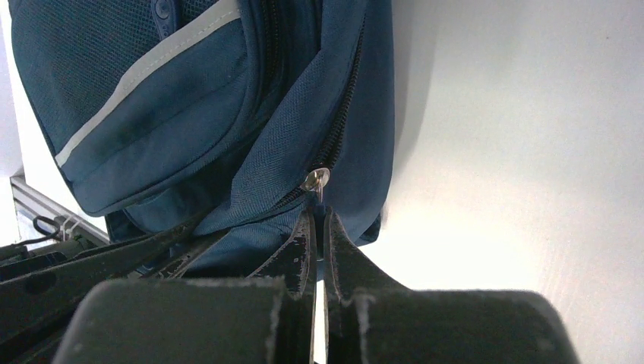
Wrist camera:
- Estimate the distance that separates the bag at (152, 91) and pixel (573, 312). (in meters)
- Around 0.244 m.
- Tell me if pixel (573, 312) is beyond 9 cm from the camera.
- Yes.
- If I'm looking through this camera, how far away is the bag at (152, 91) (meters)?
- Around 0.155 m.
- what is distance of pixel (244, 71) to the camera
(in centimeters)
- Around 13.8 cm.
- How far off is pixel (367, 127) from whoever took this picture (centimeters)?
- Around 16.6 cm.
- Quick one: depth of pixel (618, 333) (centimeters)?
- Around 16.4 cm.
